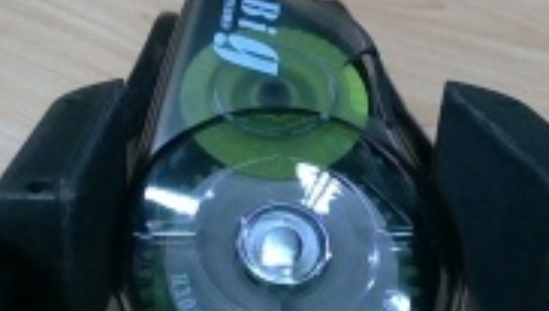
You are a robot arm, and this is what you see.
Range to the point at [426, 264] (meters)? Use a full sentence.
The estimated depth of the point at [426, 264] from the camera is 0.082 m.
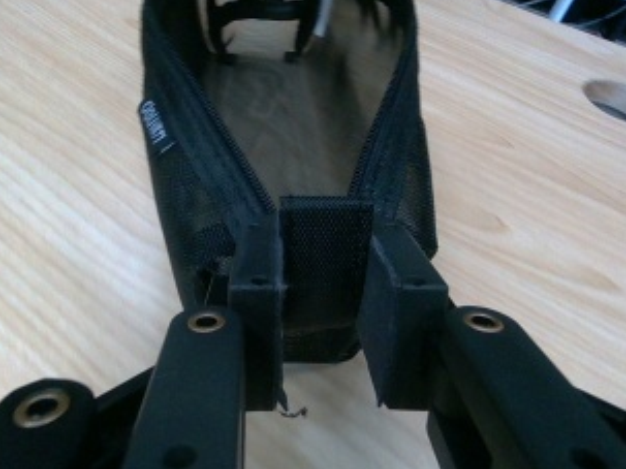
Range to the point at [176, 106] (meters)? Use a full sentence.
The estimated depth of the point at [176, 106] from the camera is 0.130 m.
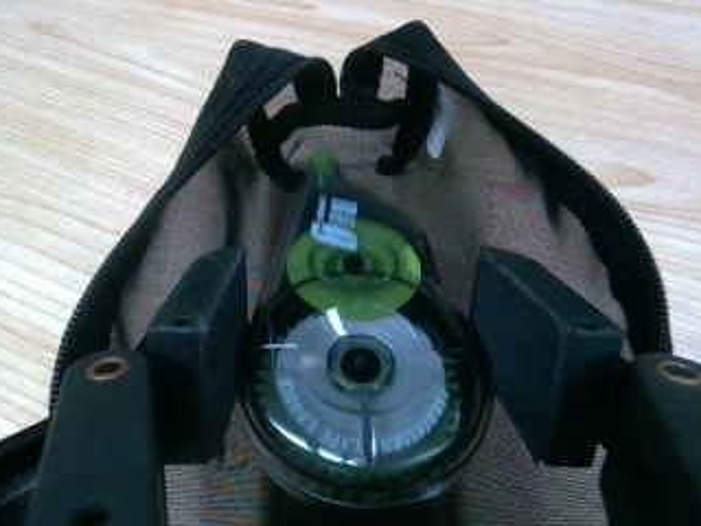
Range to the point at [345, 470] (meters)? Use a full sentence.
The estimated depth of the point at [345, 470] from the camera is 0.072 m.
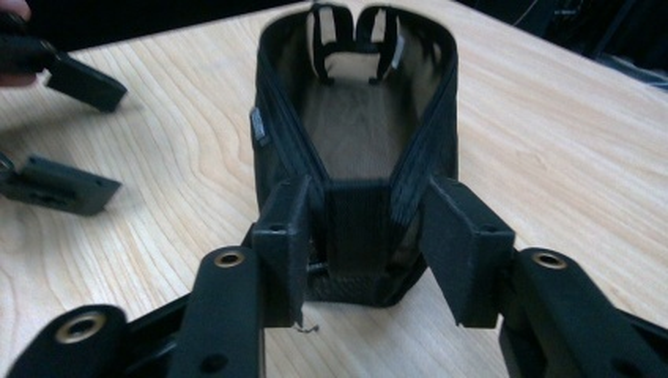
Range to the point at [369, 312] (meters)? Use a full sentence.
The estimated depth of the point at [369, 312] from the camera is 0.157 m.
